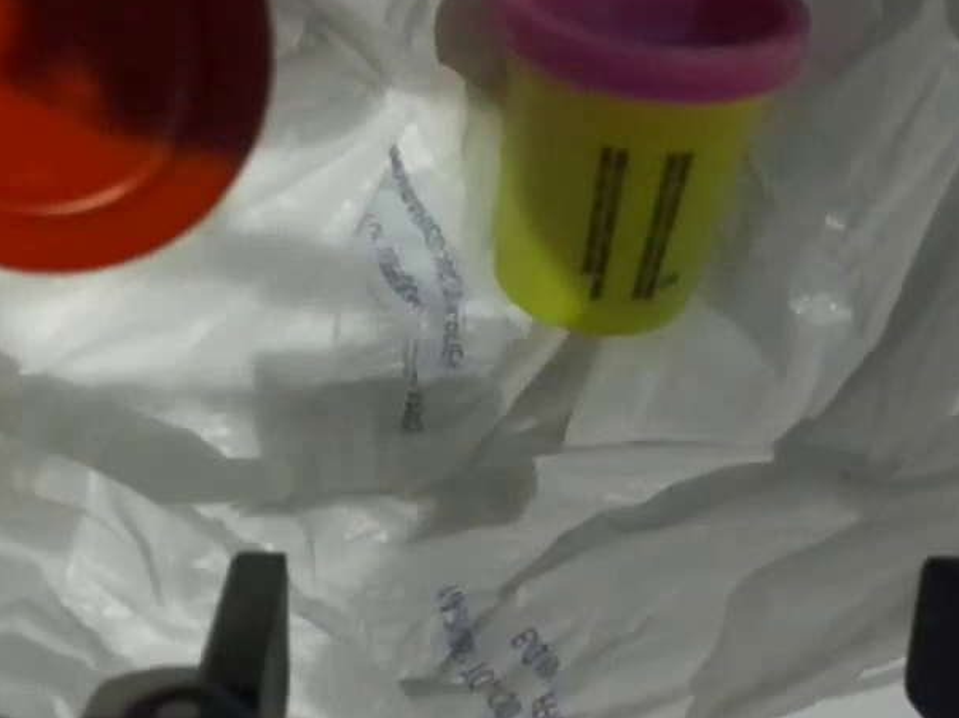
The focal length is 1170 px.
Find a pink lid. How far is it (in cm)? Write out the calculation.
Position in the image: (660, 64)
Endpoints: (499, 12), (808, 33)
Span in the image = √((808 - 499)² + (33 - 12)²) = 310 px
Real span ≈ 4.8 cm
Depth = focal length × real span / span in the image = 1170 × 4.8 / 310 = 18.1 cm
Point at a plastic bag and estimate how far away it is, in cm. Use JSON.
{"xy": [794, 542], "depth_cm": 24.6}
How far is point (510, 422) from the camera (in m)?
0.252
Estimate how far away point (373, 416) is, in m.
0.245
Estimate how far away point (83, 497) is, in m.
0.218
